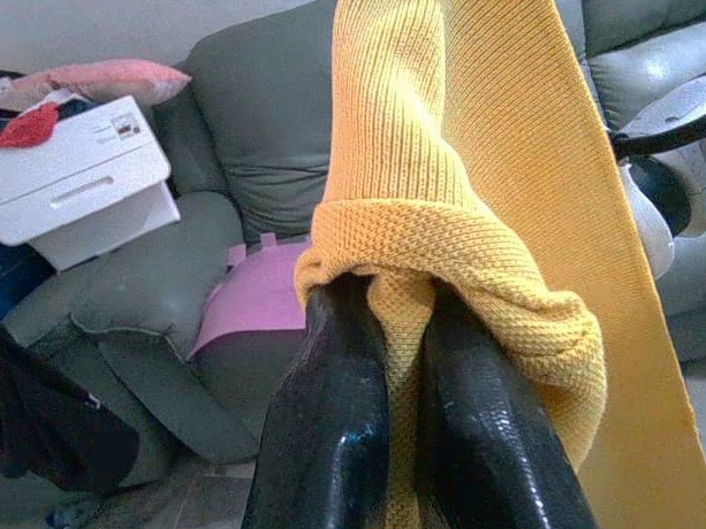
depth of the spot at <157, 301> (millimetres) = 883
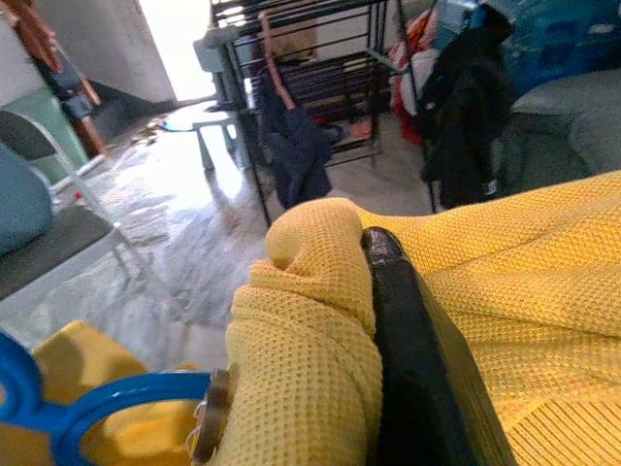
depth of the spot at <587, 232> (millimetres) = 81
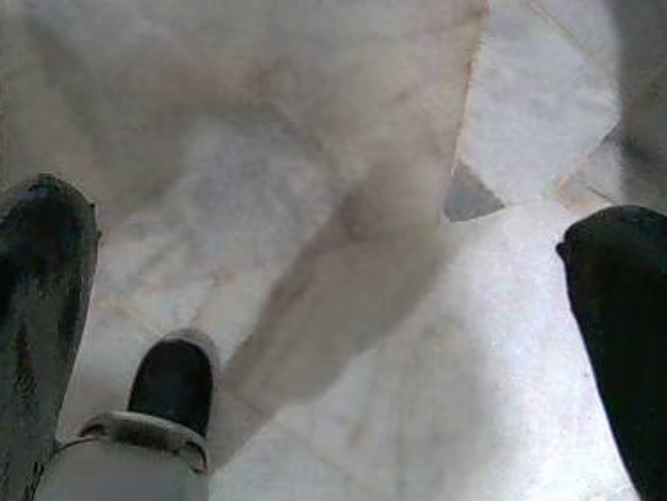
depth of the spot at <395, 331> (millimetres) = 670
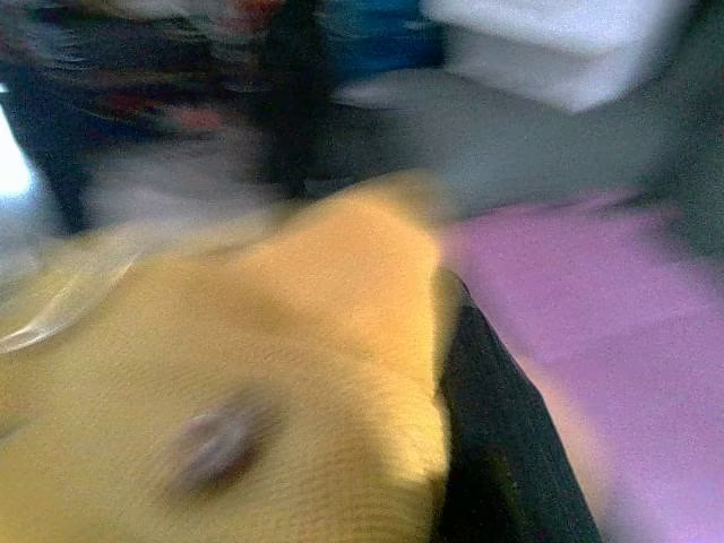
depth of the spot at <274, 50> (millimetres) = 794
